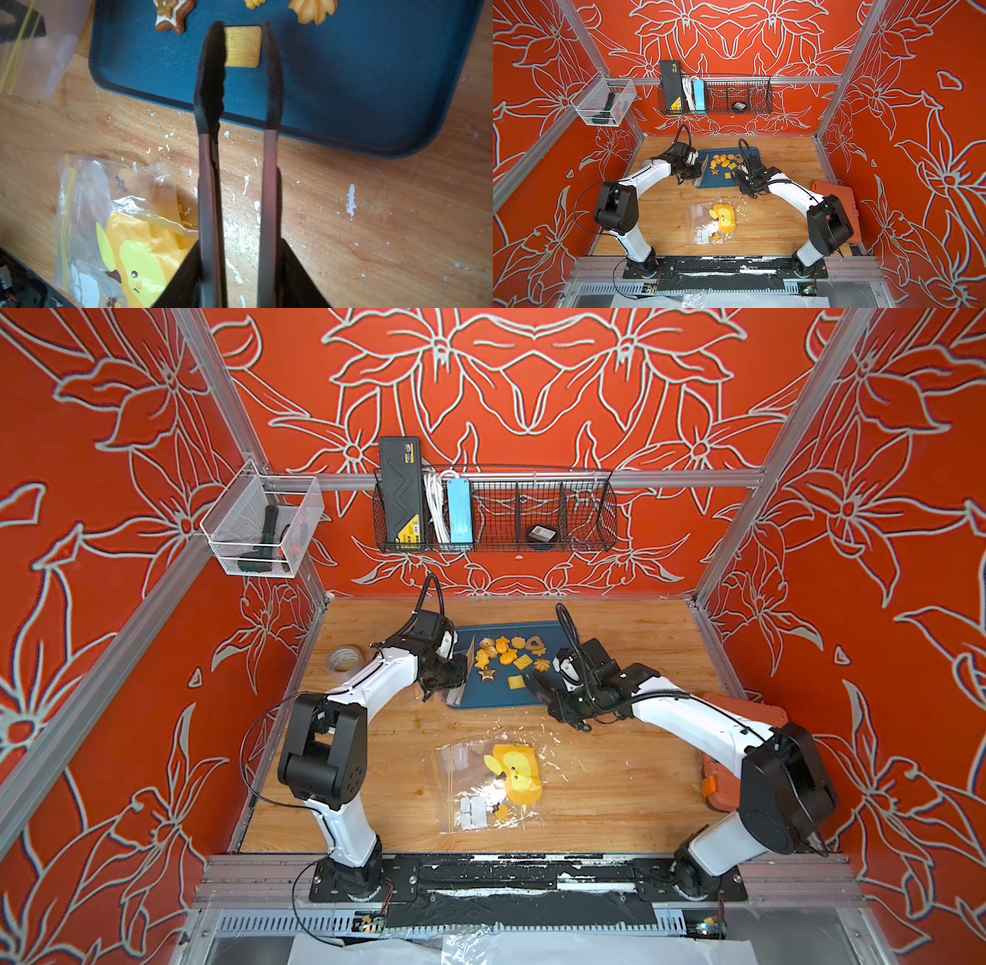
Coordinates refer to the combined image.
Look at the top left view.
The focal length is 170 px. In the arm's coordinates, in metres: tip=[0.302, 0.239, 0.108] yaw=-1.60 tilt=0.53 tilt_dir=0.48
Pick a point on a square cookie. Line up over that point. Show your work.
Square cookie: at (242, 46)
Where the gripper would land: (242, 248)
Offset right in the image ≈ -0.023 m
Offset up in the image ≈ 0.149 m
Image right, in the arm's axes = (cos(yaw), sin(yaw)) = (cos(-1.60), sin(-1.60)) = (-0.029, -1.000)
Image up, in the arm's axes = (-sin(yaw), cos(yaw)) = (1.000, -0.029)
Move = offset right * image right + offset up * image up = -0.023 * (-0.029, -1.000) + 0.149 * (1.000, -0.029) = (0.150, 0.019) m
Goal = tip + move = (0.302, 0.239) + (0.150, 0.019) = (0.452, 0.258) m
Distance to move = sqrt(0.150^2 + 0.019^2) = 0.151 m
Lined up before moving (within 0.02 m)? 0.151 >= 0.02, so no
